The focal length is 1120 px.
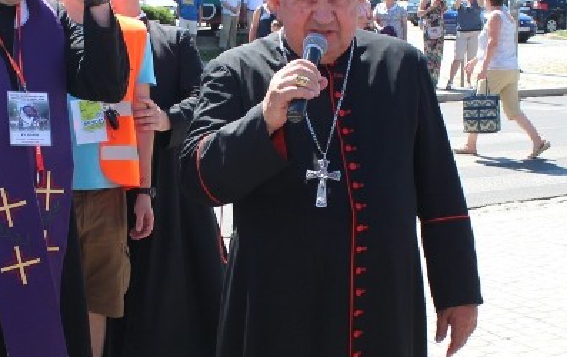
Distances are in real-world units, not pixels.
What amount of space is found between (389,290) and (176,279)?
2230mm

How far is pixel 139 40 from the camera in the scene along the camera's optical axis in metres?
4.74

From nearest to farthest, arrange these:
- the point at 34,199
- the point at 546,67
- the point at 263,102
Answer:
the point at 263,102, the point at 34,199, the point at 546,67

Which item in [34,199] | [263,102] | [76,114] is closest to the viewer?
[263,102]

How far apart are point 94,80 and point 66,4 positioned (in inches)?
25.0

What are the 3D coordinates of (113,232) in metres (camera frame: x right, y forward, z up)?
(-0.71, 4.60, -0.22)

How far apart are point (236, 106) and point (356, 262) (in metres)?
0.56

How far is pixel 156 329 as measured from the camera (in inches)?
200

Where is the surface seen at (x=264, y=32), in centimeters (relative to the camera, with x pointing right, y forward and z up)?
(-22, 1330, 174)

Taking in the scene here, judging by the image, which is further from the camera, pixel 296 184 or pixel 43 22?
pixel 43 22

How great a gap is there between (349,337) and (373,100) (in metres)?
0.66

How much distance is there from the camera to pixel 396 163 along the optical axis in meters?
3.11

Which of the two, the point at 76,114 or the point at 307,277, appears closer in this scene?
the point at 307,277

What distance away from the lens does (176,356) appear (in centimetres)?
513

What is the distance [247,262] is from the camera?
3.08m

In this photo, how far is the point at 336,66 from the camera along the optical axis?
10.5 feet

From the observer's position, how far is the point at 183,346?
5.13 meters

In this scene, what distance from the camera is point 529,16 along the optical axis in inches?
1546

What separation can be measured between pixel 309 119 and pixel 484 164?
32.1 ft

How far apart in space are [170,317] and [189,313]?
9cm

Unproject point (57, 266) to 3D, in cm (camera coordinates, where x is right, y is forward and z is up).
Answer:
(-79, 388, -31)

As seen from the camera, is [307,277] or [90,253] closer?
[307,277]

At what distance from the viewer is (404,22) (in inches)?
806
